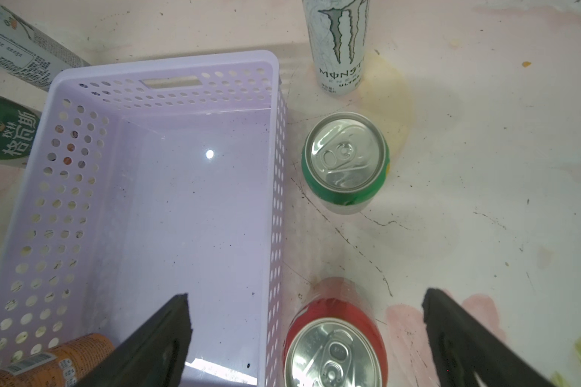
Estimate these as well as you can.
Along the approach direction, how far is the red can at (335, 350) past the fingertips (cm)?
Approx. 2.2cm.
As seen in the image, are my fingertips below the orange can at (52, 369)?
No.
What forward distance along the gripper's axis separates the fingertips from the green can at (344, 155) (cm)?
Approx. 9.5cm.
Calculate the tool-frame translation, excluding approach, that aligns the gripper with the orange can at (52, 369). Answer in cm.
Left: 21.7cm / down: 15.6cm.
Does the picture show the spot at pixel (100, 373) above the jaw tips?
No.
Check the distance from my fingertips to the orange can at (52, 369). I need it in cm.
Approx. 27.3cm.
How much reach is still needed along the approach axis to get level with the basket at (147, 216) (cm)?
Approx. 18.2cm.
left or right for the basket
Left.
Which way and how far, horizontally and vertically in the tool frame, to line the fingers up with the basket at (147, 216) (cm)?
Left: 19.3cm / down: 10.3cm.
